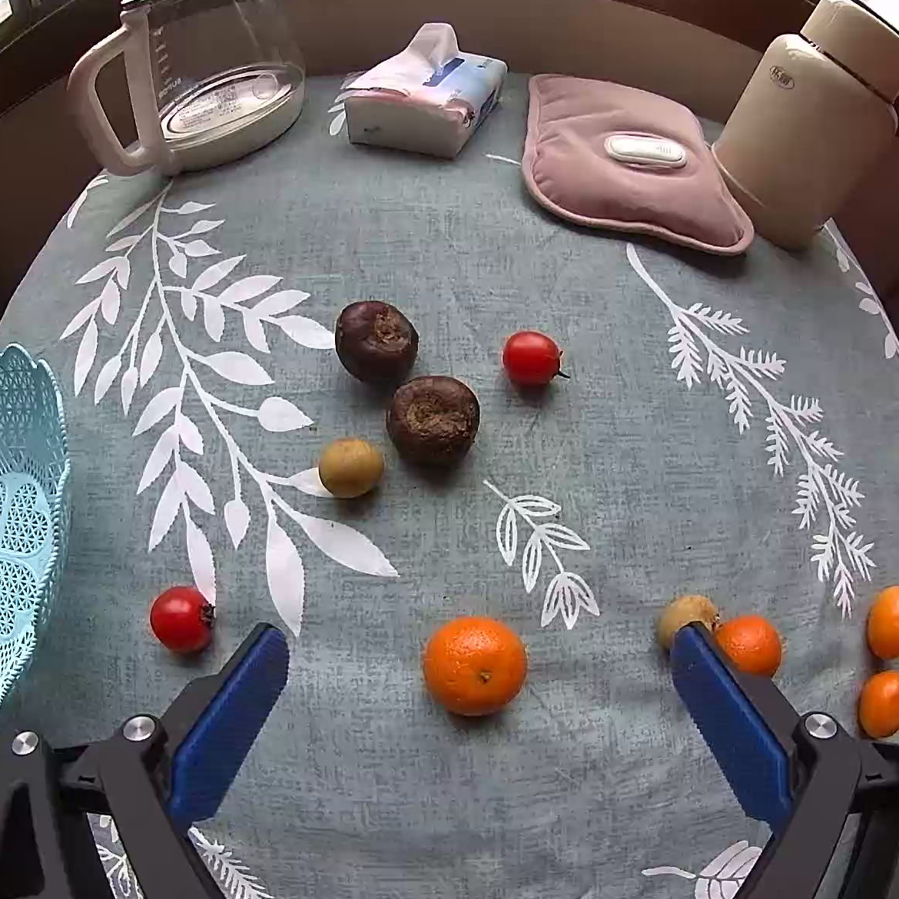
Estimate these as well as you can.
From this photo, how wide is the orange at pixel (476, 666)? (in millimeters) Looks like 40 millimeters.
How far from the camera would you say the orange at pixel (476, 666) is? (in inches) It's 6.5 inches away.
